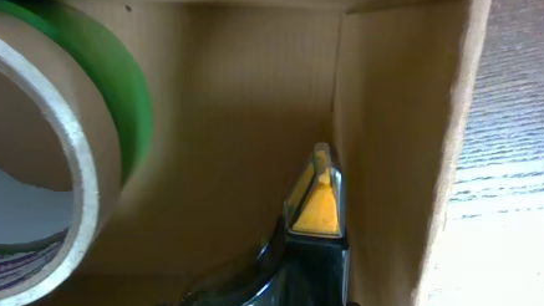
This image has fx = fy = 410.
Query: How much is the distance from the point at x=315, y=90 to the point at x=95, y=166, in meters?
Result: Approximately 0.106 meters.
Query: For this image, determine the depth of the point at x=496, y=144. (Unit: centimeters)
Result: Approximately 19.8 centimeters.
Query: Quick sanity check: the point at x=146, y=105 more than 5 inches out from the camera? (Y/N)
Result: Y.
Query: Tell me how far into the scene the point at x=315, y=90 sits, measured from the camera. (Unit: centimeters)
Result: Approximately 18.3 centimeters.
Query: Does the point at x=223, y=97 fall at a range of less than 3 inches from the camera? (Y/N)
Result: N.
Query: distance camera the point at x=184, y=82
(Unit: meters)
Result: Approximately 0.177 meters.
